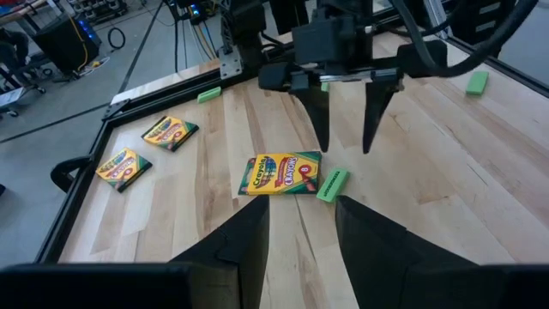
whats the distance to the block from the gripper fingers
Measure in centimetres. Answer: 25.2 centimeters
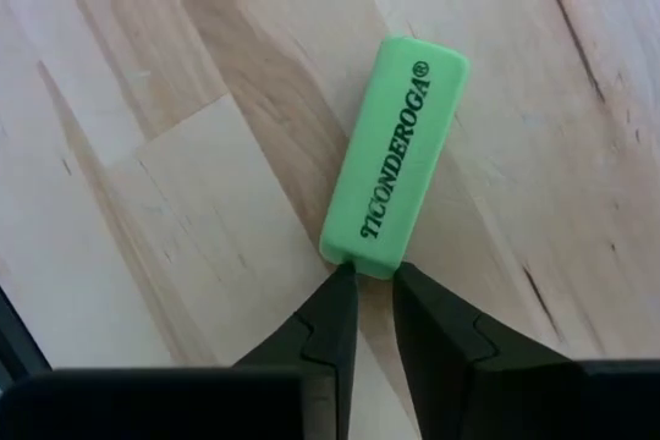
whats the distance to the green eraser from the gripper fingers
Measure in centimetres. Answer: 3.7 centimeters
